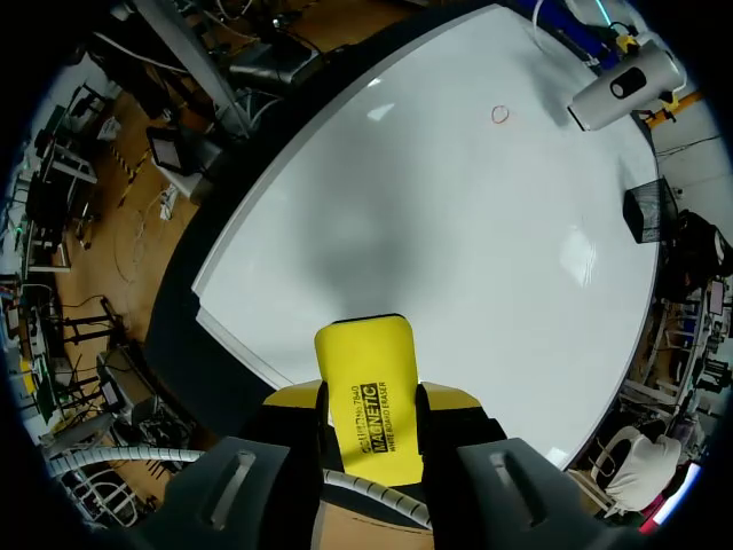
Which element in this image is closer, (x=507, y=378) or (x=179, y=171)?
(x=507, y=378)

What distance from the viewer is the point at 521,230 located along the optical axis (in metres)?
0.206

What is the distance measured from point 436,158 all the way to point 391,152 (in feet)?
0.146

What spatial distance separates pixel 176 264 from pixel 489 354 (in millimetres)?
342

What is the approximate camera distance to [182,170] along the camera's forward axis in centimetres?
60.9

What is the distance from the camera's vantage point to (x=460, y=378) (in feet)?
0.669

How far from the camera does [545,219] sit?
8.15 inches

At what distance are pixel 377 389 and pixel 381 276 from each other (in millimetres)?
117

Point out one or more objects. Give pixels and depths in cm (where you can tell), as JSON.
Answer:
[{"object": "probe", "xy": [619, 91]}, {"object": "eraser", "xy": [364, 379], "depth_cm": 9.8}]

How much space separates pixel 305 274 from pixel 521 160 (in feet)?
0.845

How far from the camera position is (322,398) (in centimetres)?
9.0

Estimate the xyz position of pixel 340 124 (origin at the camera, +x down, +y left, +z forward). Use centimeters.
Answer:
(-15.6, 3.2, 20.4)

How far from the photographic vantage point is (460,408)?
77 mm

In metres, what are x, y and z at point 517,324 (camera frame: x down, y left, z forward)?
(0.044, -0.143, 0.205)

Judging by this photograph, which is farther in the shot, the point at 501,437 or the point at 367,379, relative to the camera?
the point at 367,379

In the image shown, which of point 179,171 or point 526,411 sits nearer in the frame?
point 526,411

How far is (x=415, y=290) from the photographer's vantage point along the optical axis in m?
0.204

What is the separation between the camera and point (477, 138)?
0.206 m
